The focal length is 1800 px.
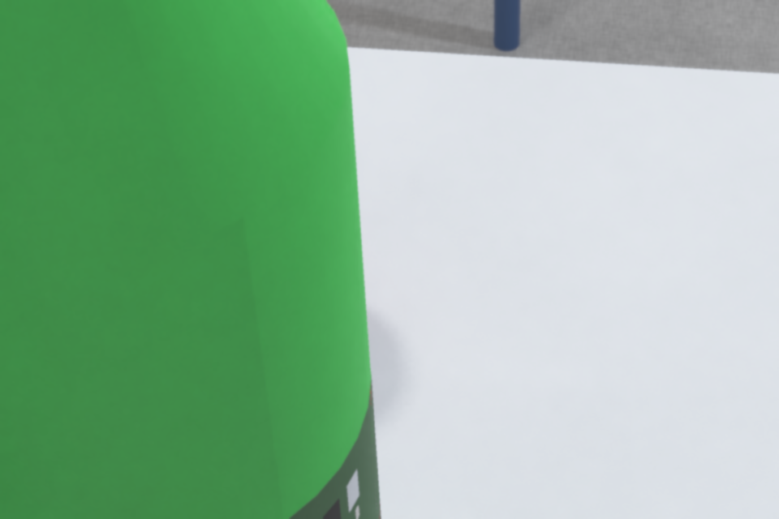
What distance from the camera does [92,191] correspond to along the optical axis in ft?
0.856

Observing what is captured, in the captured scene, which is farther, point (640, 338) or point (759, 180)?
point (759, 180)

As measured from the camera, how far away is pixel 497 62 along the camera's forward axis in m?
0.656

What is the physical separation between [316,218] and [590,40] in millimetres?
1657

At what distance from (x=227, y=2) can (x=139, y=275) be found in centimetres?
4.3

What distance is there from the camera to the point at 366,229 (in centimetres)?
59.8

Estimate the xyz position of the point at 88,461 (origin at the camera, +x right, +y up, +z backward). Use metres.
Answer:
(-0.050, -0.033, -0.297)

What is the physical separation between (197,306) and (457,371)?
0.282m

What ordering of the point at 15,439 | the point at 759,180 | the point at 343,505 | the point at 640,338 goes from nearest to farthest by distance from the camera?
1. the point at 15,439
2. the point at 343,505
3. the point at 640,338
4. the point at 759,180

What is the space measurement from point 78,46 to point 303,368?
0.249 feet

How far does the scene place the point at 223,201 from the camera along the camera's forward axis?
26.9 cm

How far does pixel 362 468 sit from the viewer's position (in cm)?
34.7

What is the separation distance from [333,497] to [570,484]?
196 mm

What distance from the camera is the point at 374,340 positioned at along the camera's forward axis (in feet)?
1.849

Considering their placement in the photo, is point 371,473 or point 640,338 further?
point 640,338

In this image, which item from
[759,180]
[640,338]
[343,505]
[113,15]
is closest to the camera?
[113,15]

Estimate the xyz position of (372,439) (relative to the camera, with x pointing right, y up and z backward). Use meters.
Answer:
(-0.003, -0.036, -0.354)

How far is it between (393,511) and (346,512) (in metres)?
0.174

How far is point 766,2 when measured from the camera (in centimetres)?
194.9

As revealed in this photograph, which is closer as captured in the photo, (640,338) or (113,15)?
(113,15)

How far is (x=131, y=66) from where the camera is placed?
25.8 centimetres

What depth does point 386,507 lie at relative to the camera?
51.9 cm

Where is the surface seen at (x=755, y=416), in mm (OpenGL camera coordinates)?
(109, -47, -537)
